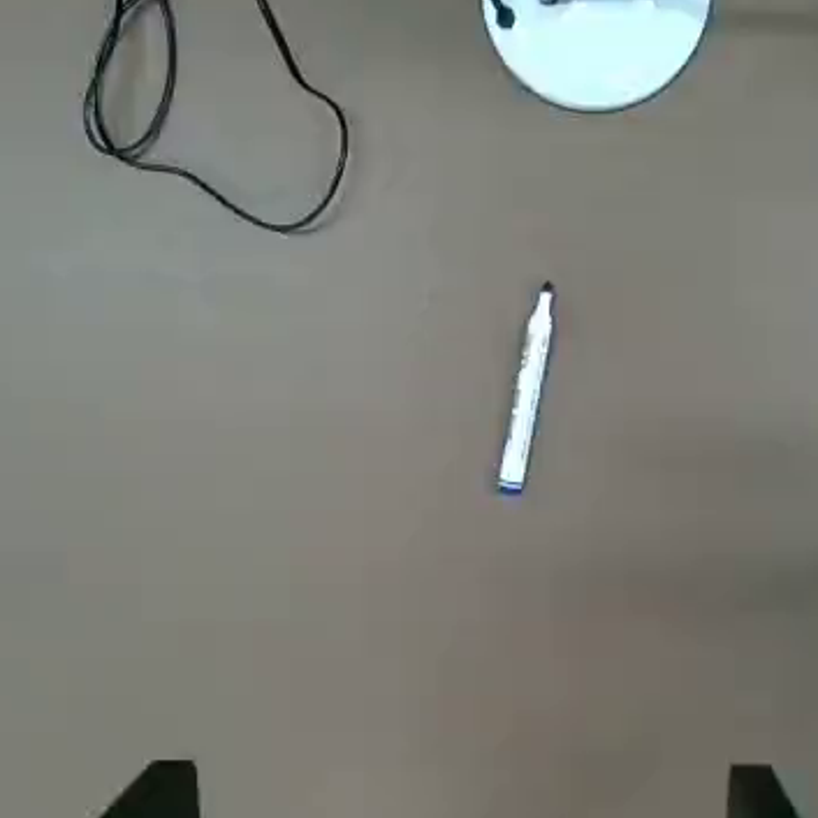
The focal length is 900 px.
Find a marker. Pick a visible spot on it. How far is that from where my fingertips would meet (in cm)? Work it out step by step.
Where the fingertips would meet: at (468, 777), depth ≈ 15.6 cm
Marker: at (541, 323), depth ≈ 57.1 cm
Forward = object depth - fingertip depth = 57.1 - 15.6 = 41.5 cm
Right of the fingertips ≈ 2.4 cm
Down from the fingertips ≈ -15.4 cm
Total distance = √(forward² + right² + down²) = √(41.5² + 2.4² + (-15.4)²) = 44.3 cm
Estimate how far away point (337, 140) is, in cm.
55.9
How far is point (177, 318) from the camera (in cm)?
57.4
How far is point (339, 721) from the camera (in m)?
0.615
